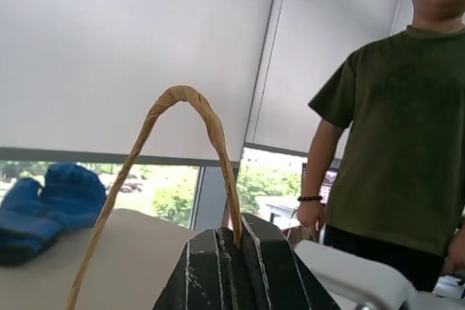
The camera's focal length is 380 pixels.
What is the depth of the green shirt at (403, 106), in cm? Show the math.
Physical size ~ 54.7 cm
Opposite edges: (403, 32), (403, 245)
Size in the image = 245 - 32 = 213 px
Depth = focal length * physical size / size in the image = 380 * 54.7 / 213 = 97.6 cm
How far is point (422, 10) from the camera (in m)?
0.93
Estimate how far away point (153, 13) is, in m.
1.00
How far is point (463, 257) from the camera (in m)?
0.91
